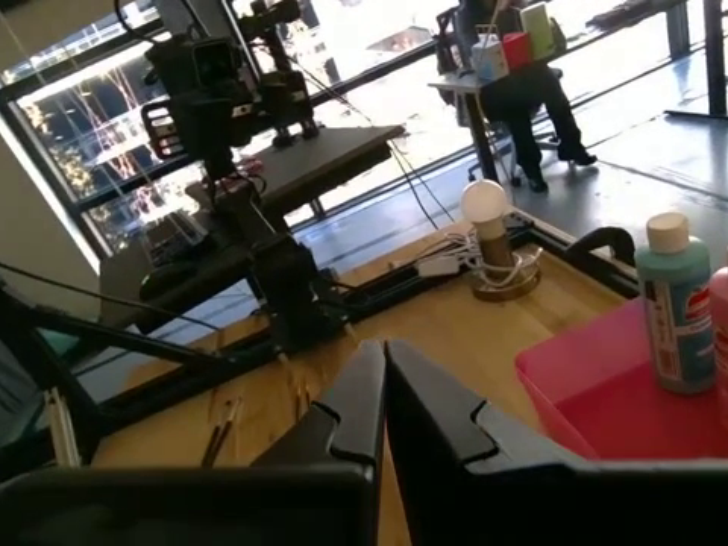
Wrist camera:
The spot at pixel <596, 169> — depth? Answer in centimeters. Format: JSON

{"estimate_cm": 295.6}

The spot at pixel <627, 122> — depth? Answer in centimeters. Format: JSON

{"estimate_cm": 333.7}

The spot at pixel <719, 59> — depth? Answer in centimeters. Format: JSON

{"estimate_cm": 273.8}

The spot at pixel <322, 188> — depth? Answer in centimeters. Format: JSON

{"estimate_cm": 109.8}

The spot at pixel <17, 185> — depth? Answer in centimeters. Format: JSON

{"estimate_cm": 316.9}

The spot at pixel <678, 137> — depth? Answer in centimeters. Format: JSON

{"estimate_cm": 289.6}

